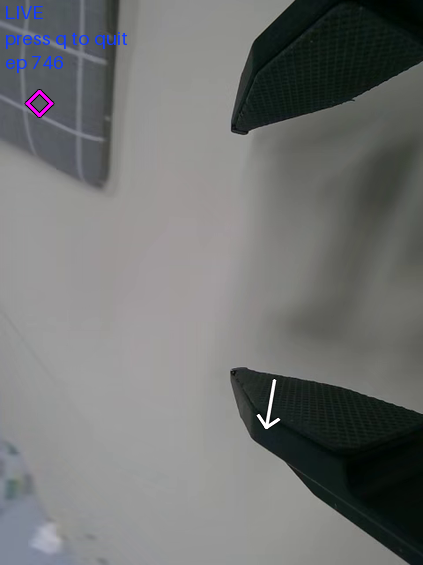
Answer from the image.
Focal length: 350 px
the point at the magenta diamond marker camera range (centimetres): 19
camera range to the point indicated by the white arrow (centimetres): 7
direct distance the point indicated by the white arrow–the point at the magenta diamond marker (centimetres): 20
